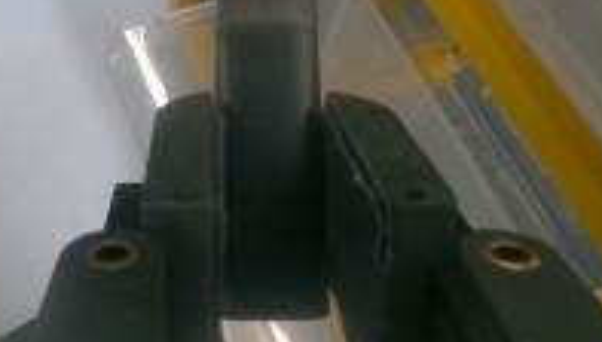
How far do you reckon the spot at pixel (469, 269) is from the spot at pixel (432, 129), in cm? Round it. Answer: 12 cm
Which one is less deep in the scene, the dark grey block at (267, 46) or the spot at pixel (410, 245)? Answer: The spot at pixel (410, 245)
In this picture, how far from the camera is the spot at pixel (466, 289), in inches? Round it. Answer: 3 in
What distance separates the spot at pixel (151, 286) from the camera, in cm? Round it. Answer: 6 cm
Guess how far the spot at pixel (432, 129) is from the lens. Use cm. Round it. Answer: 19 cm
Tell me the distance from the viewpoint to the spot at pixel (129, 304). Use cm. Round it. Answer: 6 cm
